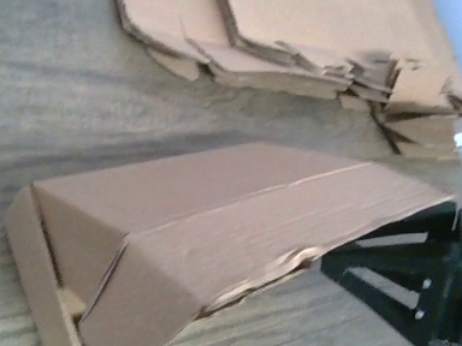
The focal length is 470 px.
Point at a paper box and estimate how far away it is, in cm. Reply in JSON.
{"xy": [129, 251], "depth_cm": 17.1}
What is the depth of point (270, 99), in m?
0.46
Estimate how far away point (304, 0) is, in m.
0.52
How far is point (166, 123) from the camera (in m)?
0.38
